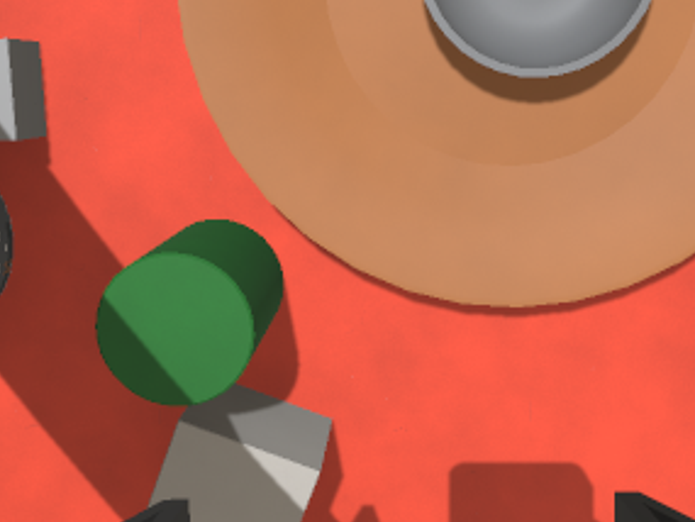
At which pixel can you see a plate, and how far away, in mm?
[457, 132], 363 mm

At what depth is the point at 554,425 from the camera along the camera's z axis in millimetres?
387

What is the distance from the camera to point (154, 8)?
1.200 ft

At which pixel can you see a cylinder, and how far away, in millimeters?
(191, 313), 309 millimeters

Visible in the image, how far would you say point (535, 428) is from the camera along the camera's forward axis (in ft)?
1.273

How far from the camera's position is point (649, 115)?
356mm

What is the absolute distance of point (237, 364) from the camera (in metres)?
0.312

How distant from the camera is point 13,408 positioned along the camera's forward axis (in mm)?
401

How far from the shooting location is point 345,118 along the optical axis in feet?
1.185

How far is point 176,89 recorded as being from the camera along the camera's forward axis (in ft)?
1.217

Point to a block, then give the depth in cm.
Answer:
(242, 481), 34.2 cm

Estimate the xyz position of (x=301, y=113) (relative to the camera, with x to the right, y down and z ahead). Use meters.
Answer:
(-0.017, -0.056, 0.358)
